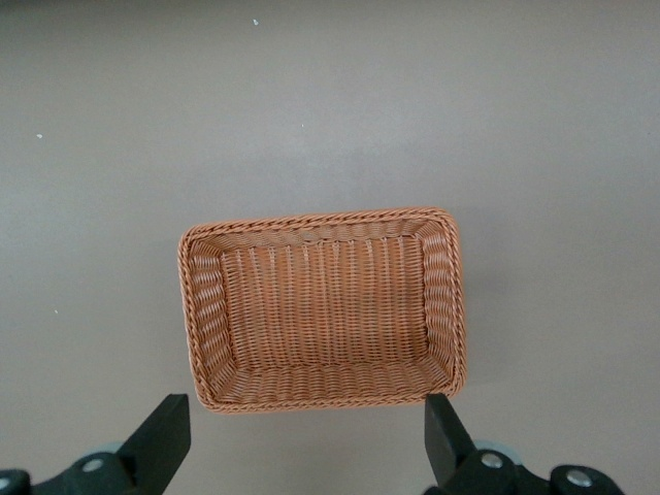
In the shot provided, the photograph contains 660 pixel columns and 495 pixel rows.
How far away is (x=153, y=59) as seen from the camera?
53.3 centimetres

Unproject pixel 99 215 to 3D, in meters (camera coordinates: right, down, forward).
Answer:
(-0.325, -0.051, 0.552)

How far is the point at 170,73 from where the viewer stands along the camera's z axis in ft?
1.751

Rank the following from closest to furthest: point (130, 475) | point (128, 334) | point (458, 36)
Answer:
point (130, 475), point (458, 36), point (128, 334)

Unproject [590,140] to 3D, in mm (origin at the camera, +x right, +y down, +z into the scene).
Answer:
(340, -147, 524)

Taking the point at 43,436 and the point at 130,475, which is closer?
the point at 130,475

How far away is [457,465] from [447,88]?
1.672ft

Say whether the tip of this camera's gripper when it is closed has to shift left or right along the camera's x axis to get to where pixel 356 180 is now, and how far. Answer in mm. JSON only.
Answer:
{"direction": "right", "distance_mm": 41}

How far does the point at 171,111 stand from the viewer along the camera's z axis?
0.538m

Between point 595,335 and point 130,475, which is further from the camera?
point 595,335

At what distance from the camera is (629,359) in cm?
54.3

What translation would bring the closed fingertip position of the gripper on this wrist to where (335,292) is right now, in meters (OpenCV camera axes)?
(0.014, -0.007, 0.380)

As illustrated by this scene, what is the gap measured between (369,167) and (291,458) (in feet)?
1.385

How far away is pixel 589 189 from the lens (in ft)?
1.733

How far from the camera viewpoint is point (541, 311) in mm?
542

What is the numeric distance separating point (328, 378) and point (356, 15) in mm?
478

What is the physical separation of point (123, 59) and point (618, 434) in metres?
0.851

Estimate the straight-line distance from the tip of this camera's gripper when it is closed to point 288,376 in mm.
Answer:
392

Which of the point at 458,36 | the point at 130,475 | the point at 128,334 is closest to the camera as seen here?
the point at 130,475

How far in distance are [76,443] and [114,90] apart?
50.7 cm

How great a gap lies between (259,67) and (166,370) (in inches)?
17.25

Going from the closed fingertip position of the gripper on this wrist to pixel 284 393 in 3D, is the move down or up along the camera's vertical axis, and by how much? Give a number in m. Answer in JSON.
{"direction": "down", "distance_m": 0.118}

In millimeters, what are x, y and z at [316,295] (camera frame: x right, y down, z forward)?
(-23, 59, 545)

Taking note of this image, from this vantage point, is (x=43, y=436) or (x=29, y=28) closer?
(x=29, y=28)

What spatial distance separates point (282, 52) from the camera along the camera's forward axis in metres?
0.527

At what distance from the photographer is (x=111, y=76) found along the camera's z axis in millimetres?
536

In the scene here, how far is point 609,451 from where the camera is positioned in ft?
1.812
